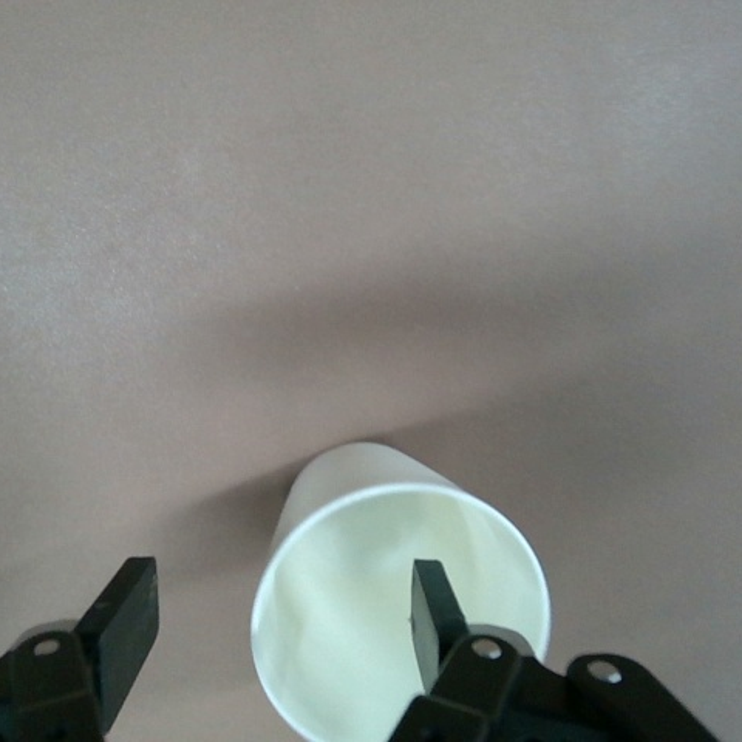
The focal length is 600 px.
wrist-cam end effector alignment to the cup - 29 millimeters right, 6 millimeters up.
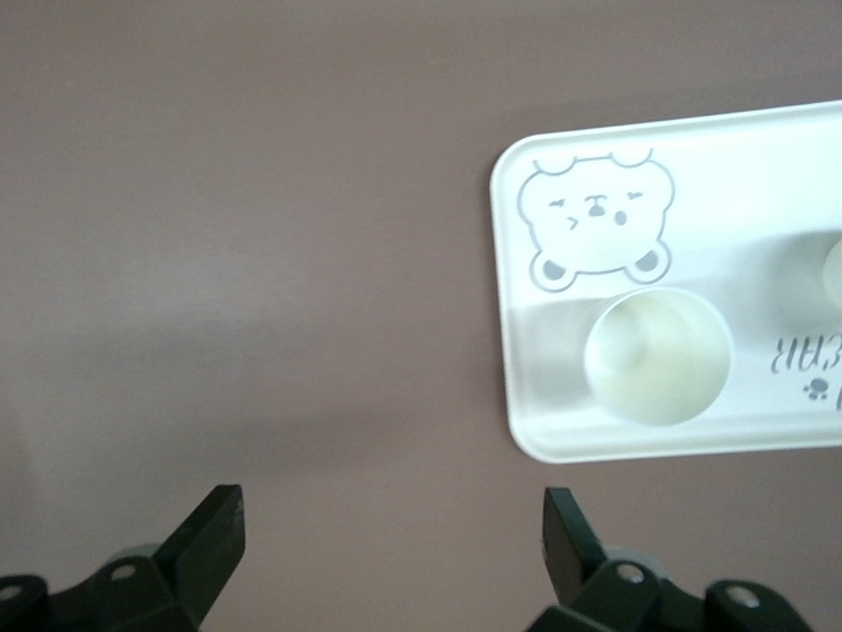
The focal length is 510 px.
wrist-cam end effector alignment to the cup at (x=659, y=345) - 170 millimeters right, 30 millimeters up.
